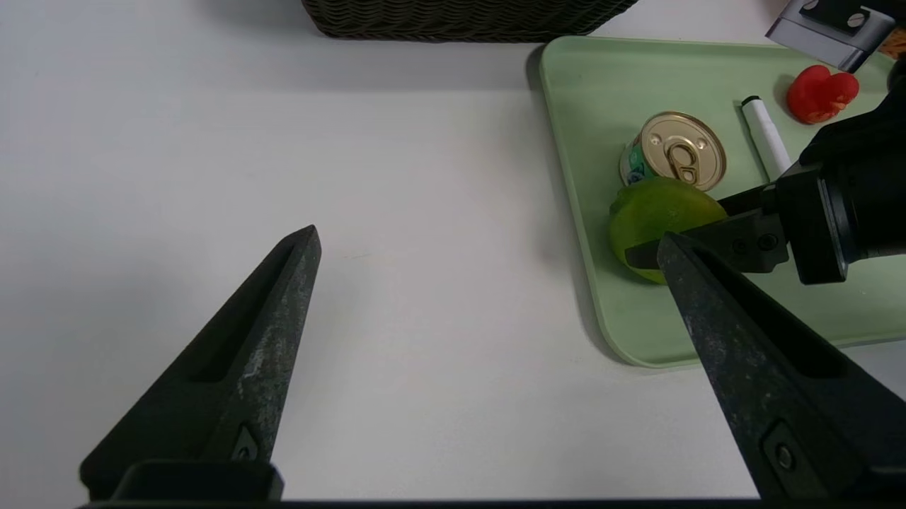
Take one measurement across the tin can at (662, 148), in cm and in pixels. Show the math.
Real size ≈ 7.2 cm
Edges: (626, 146), (725, 153)
Apparent size = √((725 − 626)² + (153 − 146)²) = 99 px
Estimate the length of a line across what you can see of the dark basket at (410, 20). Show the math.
Real size ≈ 22.2 cm
Edges: (313, 21), (604, 21)
Apparent size = 604 − 313 = 291 px
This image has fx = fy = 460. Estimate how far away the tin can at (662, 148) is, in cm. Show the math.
Depth = focal length × real size ÷ apparent size = 460 × 7.2 ÷ 99 = 33.5 cm
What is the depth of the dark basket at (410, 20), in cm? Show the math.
Depth = focal length × real size ÷ apparent size = 460 × 22.2 ÷ 291 = 35.1 cm
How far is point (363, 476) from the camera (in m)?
0.25
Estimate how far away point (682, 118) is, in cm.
32.9
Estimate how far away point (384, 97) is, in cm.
33.3
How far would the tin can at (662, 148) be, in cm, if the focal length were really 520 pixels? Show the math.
Depth = focal length × real size ÷ apparent size = 520 × 7.2 ÷ 99 = 37.8 cm
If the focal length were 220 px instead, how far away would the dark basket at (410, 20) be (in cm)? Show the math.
Depth = focal length × real size ÷ apparent size = 220 × 22.2 ÷ 291 = 16.8 cm
